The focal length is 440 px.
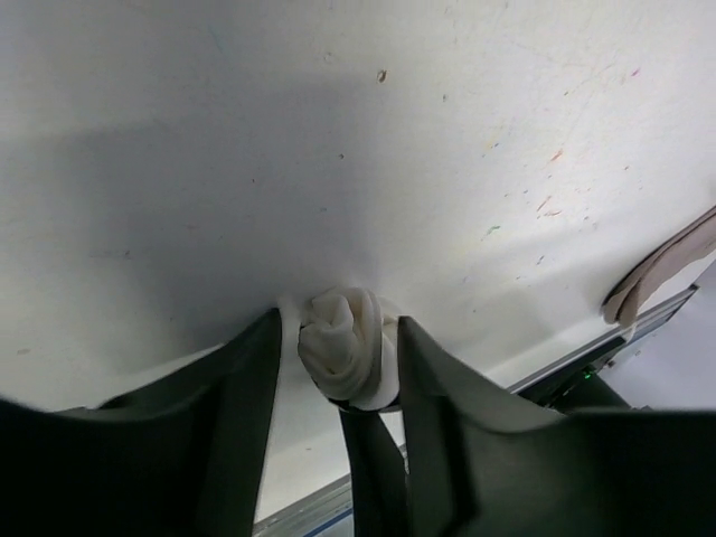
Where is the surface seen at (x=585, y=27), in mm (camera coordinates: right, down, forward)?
(73, -77, 137)

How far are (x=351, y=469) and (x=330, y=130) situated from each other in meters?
0.13

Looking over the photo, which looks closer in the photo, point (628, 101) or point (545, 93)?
point (545, 93)

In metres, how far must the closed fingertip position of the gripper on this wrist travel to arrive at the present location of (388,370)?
0.02

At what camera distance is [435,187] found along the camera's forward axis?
0.15 meters

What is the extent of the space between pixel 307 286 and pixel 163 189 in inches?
2.45

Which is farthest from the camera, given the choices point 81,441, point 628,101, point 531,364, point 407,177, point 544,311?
point 531,364

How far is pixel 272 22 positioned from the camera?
0.09 metres

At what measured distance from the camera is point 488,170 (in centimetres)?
16.1

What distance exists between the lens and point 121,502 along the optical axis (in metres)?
0.06

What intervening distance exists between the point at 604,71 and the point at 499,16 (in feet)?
0.22

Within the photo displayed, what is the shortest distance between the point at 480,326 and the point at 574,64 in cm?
15.5

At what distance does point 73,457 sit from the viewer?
0.161 ft

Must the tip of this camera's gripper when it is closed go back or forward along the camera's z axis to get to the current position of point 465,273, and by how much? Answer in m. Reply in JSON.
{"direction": "forward", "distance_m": 0.057}

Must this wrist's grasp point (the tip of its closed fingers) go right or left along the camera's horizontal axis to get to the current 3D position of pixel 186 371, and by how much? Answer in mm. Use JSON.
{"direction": "left", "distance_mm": 30}

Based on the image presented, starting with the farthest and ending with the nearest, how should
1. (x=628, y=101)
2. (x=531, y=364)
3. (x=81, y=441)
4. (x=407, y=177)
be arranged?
(x=531, y=364) > (x=628, y=101) > (x=407, y=177) > (x=81, y=441)

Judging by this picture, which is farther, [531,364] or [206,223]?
[531,364]

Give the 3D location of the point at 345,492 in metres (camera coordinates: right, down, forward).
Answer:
(-0.009, 0.172, 0.338)

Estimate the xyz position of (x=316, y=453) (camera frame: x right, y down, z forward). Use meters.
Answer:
(-0.024, 0.107, 0.255)

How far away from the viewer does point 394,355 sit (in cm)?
15.5

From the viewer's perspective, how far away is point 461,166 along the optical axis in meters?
0.15

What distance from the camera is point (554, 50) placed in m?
0.14

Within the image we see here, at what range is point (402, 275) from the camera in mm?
177

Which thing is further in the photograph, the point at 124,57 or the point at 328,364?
the point at 328,364

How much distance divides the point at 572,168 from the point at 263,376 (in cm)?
15.9

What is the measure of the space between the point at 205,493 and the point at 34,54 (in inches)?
3.31

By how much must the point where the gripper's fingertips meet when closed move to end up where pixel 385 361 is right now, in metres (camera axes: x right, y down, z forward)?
(0.016, 0.013, 0.001)
